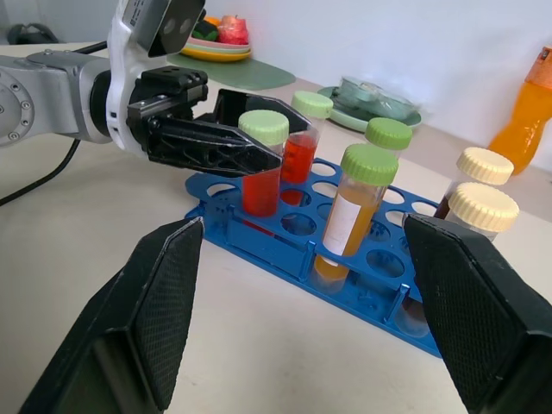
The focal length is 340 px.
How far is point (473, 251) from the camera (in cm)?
7.2
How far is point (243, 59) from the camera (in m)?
0.80
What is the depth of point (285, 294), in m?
0.27
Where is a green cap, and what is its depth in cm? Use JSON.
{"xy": [368, 164], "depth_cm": 19.4}
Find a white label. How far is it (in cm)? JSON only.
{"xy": [346, 211], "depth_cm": 21.2}
